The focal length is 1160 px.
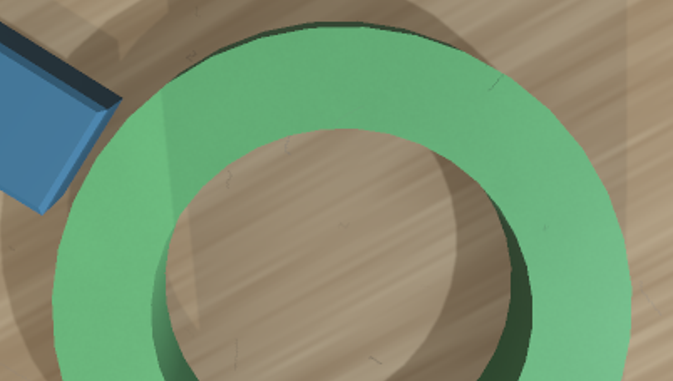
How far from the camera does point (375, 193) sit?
252mm

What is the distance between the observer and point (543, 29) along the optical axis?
0.808 ft

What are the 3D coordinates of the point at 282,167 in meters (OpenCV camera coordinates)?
(-0.012, -0.005, 0.250)

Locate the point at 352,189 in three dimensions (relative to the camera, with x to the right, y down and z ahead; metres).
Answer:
(0.003, 0.000, 0.252)

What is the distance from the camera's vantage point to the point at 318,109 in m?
0.224

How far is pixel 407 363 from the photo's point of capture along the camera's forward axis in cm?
26.0

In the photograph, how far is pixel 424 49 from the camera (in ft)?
0.730

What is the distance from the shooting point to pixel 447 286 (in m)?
0.256

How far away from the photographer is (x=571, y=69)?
248mm

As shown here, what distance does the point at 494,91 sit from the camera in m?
0.224
